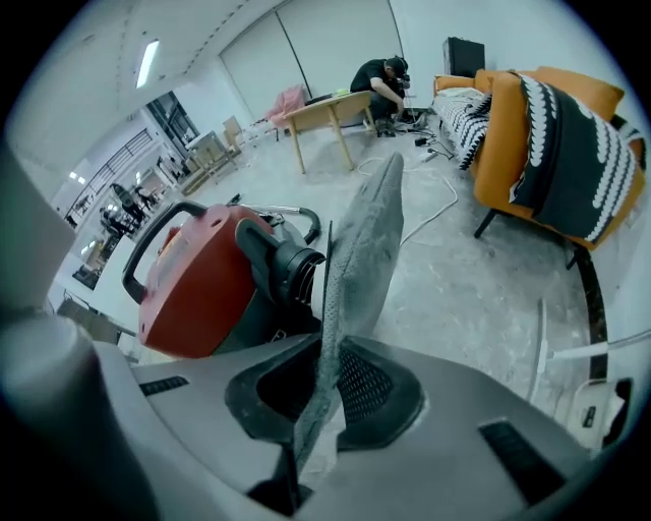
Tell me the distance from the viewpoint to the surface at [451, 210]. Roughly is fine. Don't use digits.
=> five hundred fifty-two millimetres
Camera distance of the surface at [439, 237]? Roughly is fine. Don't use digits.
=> five hundred seven millimetres
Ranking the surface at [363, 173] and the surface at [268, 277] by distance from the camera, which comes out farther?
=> the surface at [363, 173]
